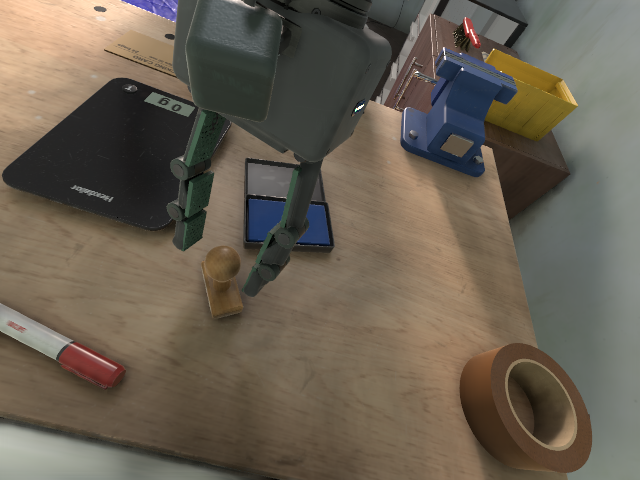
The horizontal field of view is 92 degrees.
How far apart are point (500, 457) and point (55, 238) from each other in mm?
495

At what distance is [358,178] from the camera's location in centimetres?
48.3

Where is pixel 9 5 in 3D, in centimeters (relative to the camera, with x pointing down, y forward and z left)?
(-35.7, 46.8, 47.2)

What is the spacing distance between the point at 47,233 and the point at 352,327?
0.33 metres

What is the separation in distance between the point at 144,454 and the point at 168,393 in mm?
47

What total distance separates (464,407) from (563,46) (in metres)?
1.32

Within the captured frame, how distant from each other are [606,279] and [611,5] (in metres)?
0.86

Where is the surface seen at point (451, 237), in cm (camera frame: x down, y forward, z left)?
(-0.4, 47.1, -20.1)

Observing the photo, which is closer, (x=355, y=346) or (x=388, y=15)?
(x=355, y=346)

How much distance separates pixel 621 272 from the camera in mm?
664

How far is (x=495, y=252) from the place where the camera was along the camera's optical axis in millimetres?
482

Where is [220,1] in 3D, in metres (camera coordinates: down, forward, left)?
(-0.066, 0.085, 0.028)

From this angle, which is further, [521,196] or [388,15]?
[388,15]

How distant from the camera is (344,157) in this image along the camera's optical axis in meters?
0.50

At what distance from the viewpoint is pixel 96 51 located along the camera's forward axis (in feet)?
1.54

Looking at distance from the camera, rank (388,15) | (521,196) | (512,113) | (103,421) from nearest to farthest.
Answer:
1. (103,421)
2. (512,113)
3. (521,196)
4. (388,15)

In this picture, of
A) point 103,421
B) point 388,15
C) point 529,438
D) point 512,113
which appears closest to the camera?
point 103,421

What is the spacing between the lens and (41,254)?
29.6cm

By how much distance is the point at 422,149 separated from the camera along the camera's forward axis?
1.809 feet

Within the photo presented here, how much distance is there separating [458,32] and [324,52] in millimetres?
1391

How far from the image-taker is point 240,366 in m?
0.29

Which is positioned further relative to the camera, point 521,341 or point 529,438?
point 521,341

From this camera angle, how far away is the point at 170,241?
13.38 inches
